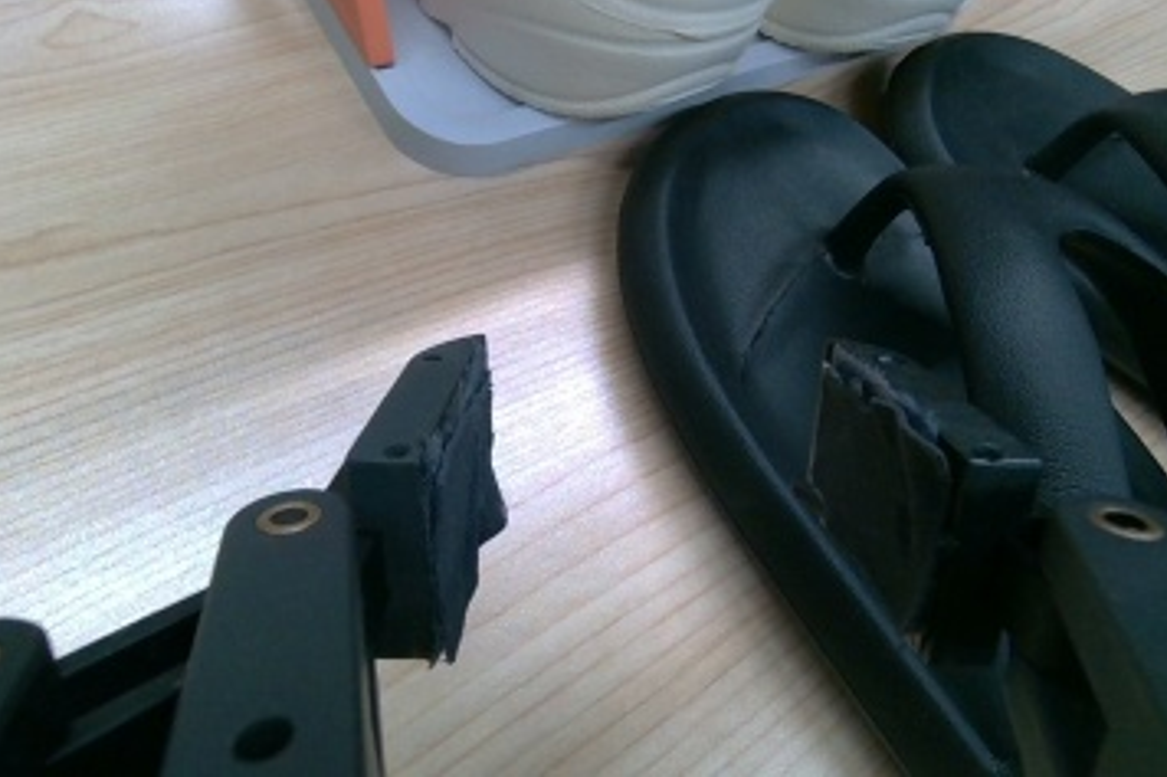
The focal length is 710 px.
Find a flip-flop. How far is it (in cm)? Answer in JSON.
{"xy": [758, 227], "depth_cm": 19.0}
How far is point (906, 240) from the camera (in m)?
0.199
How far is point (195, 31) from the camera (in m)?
0.185
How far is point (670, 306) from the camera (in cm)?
16.8
